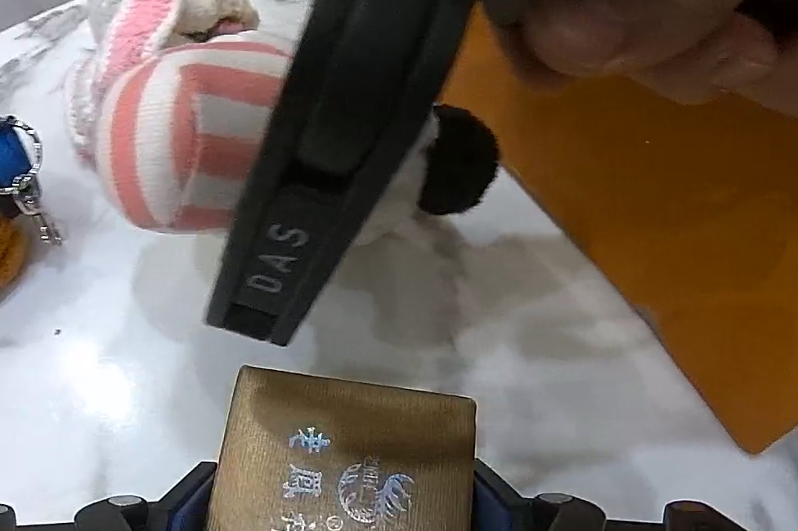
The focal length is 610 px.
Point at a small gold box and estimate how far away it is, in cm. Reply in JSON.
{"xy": [337, 507], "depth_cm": 11.8}
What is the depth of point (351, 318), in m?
0.207
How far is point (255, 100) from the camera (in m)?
0.143
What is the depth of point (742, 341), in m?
0.167
